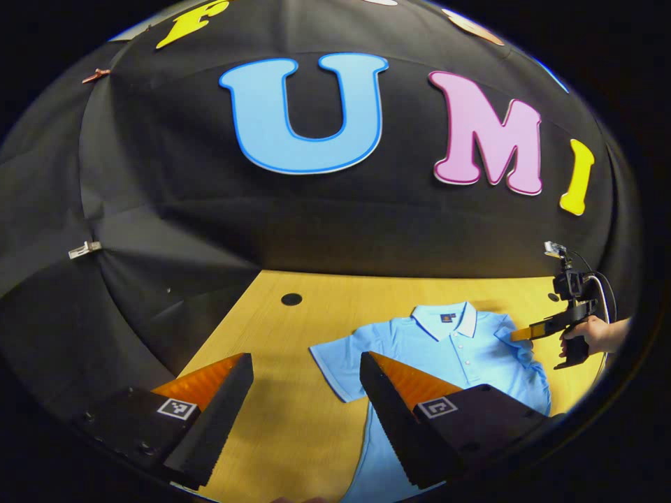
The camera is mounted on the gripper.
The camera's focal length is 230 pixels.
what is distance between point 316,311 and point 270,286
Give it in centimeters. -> About 16.8 cm, straight-line.
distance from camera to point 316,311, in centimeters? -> The camera is 50.5 cm from point 316,311.
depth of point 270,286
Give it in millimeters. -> It's about 594 mm away.
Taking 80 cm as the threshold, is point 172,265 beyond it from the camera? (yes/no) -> no
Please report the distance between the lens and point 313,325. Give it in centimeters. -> 45.6 cm, roughly.
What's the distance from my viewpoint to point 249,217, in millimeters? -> 496 mm, roughly.
